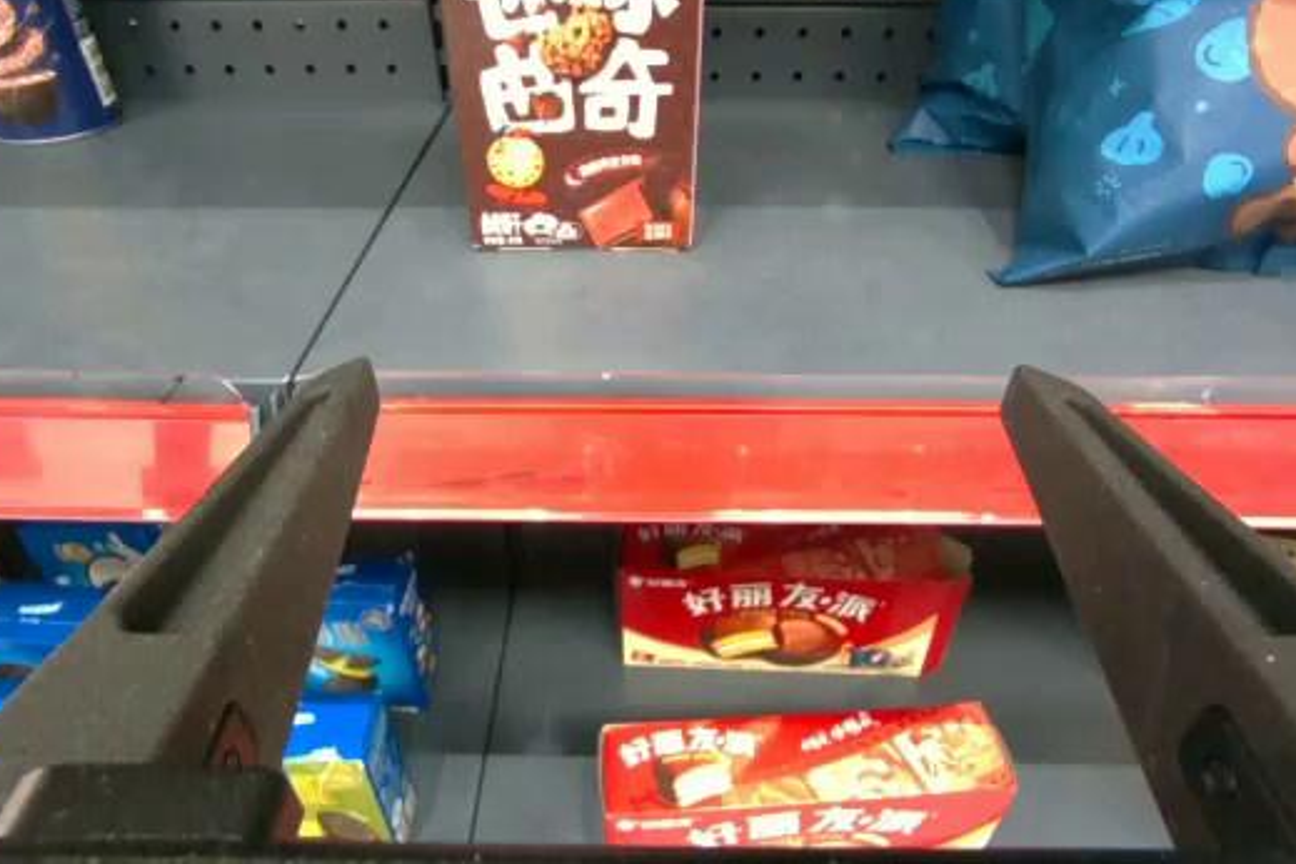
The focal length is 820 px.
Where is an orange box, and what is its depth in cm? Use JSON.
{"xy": [855, 777], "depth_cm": 48.7}
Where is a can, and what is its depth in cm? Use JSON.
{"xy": [6, 6], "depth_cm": 40.4}
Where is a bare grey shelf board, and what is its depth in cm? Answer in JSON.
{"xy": [146, 248], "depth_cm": 35.6}
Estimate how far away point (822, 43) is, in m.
0.491
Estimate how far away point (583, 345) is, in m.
0.289
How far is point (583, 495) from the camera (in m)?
0.274
